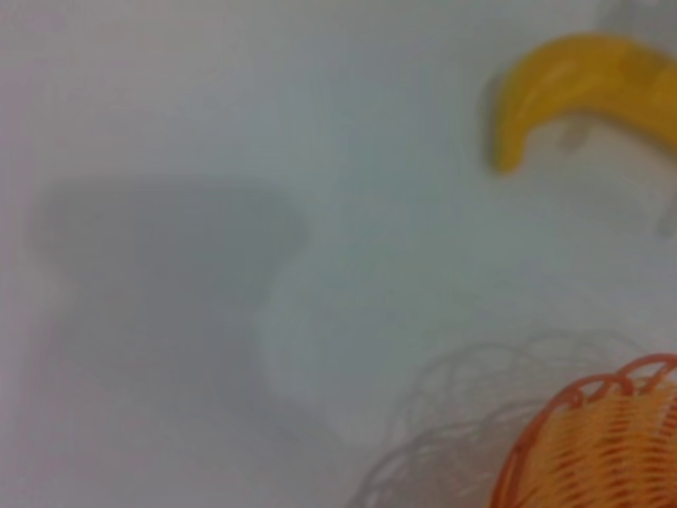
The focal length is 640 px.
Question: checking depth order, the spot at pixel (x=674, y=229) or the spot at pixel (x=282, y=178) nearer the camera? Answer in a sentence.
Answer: In the depth comparison of the spot at pixel (x=674, y=229) and the spot at pixel (x=282, y=178), the closer one is the spot at pixel (x=282, y=178).

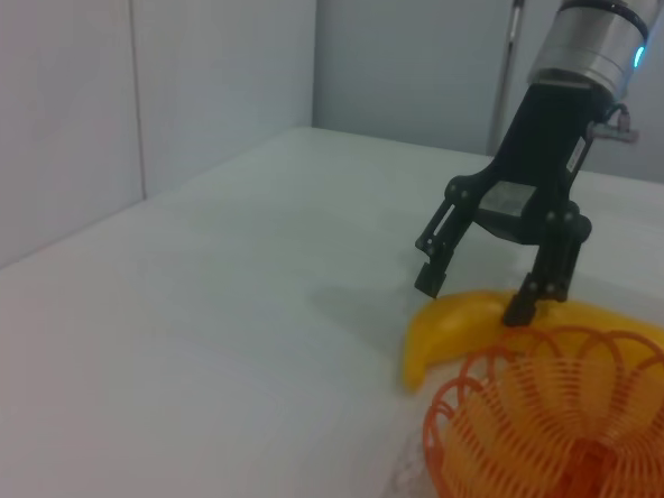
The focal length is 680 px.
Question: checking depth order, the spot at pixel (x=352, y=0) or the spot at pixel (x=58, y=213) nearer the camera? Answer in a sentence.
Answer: In the depth comparison of the spot at pixel (x=352, y=0) and the spot at pixel (x=58, y=213), the closer one is the spot at pixel (x=58, y=213).

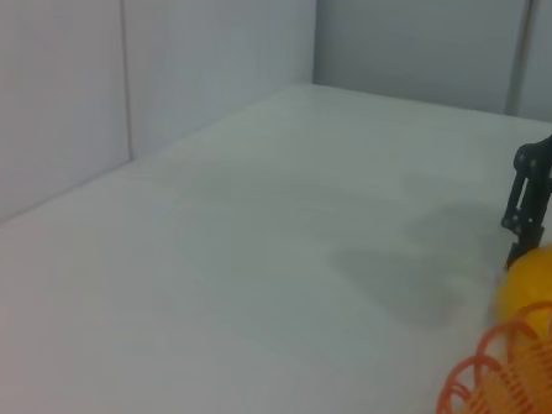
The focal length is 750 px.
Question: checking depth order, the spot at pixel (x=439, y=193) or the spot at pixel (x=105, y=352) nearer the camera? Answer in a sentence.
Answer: In the depth comparison of the spot at pixel (x=439, y=193) and the spot at pixel (x=105, y=352), the closer one is the spot at pixel (x=105, y=352).

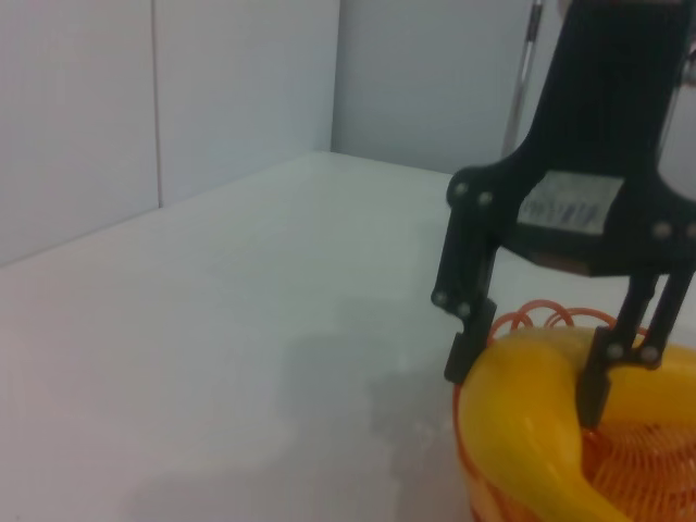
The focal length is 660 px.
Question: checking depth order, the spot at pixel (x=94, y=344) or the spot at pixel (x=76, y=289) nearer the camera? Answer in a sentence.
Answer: In the depth comparison of the spot at pixel (x=94, y=344) and the spot at pixel (x=76, y=289), the closer one is the spot at pixel (x=94, y=344).

